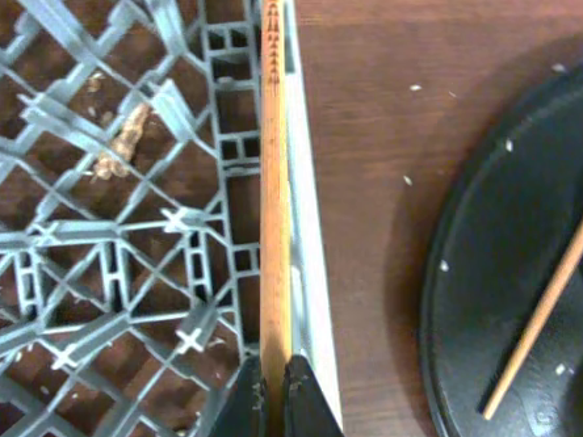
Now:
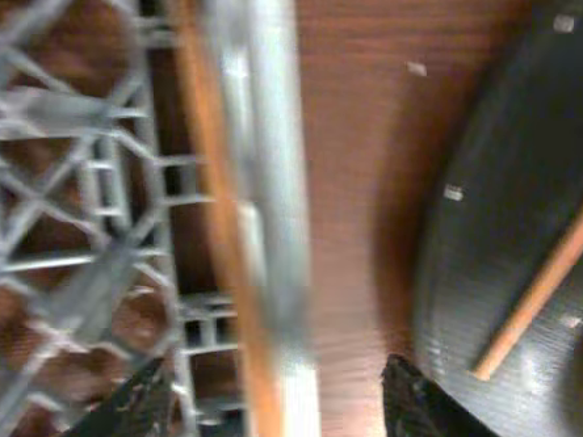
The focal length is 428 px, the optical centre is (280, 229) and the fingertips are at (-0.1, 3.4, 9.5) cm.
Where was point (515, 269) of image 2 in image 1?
[506, 324]
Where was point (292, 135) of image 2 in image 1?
[319, 228]
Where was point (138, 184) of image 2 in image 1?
[217, 263]
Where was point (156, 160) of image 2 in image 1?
[230, 247]
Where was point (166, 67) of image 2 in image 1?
[237, 188]
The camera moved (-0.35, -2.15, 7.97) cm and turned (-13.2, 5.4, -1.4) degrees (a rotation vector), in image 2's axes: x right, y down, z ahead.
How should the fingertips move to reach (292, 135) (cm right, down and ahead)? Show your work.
In image 1: (319, 228)
Lens distortion: small, but the shift is too small to rely on once the turn is undone
Depth by eye ≈ 9.3 cm
Right of the camera = (x - centre x) × depth / focal length = (292 - 280) × 9.3 / 428 = 0.3 cm
Down from the camera = (y - centre y) × depth / focal length = (135 - 229) × 9.3 / 428 = -2.0 cm
From the fingertips = (right, down, depth) - fingertips = (0.3, -2.0, 9.3) - (-0.1, 3.4, 9.5) = (0.4, -5.4, -0.2) cm
Would closing now pinch that exact spot? no
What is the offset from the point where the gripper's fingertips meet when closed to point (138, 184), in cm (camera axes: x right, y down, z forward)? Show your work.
In image 1: (217, 263)
Lens distortion: small
Corrected for the turn = (217, 263) rotated by (13.2, -5.4, 1.4) degrees = (175, 161)
Disparity in x = 175 - 138 = 37 px
Pixels from centre = 175 - 280 = -105 px
Depth = (focal length × move right - pixels from centre × move ahead) / disparity = (428 × (-0.35) - (-105) × 7.97) / 37 = (-149.8 - (-836.85)) / 37 = 687.05 / 37 = 18.6 cm
Right of the camera = (x - centre x) × depth / focal length = (138 - 280) × 18.6 / 428 = -6.2 cm
Down from the camera = (y - centre y) × depth / focal length = (184 - 229) × 18.6 / 428 = -2.0 cm
From the fingertips = (right, down, depth) - fingertips = (-6.2, -2.0, 18.6) - (-0.1, 3.4, 9.5) = (-6.1, -5.4, 9.1) cm
Would closing now pinch that exact spot? no
